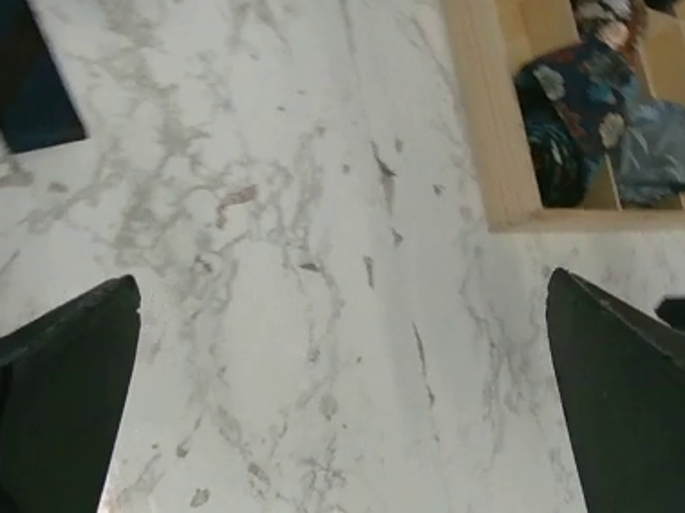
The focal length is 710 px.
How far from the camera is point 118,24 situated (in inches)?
15.67

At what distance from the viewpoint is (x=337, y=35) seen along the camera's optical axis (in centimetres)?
50.0

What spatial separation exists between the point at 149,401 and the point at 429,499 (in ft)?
0.64

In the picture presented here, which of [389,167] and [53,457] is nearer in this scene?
[53,457]

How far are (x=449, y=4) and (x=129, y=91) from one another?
0.978 ft

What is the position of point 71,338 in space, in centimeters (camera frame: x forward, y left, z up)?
(11.5, 4.3, -1.3)

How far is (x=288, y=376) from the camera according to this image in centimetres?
41.6

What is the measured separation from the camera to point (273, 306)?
42.0cm

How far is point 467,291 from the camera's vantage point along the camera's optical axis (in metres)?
0.52

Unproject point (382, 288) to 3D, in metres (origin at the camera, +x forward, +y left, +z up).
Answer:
(0.473, -0.026, -0.020)

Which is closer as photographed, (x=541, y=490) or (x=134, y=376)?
(x=134, y=376)

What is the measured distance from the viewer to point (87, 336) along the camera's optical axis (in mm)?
121

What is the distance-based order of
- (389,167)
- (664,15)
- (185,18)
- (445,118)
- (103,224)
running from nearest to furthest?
(103,224) < (185,18) < (389,167) < (445,118) < (664,15)

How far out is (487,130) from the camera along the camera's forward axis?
0.55 meters

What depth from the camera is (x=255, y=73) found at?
0.45 meters

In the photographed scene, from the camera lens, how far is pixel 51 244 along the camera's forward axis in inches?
13.82

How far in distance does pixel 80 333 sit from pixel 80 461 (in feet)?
0.07

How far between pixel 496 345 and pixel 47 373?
1.480ft

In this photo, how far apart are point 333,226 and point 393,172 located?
0.07 metres

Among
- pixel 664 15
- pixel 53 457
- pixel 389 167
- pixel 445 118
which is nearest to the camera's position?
pixel 53 457

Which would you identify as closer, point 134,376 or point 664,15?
point 134,376

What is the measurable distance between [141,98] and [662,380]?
1.170ft

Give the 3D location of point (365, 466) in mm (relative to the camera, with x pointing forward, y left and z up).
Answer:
(435, -14, -126)
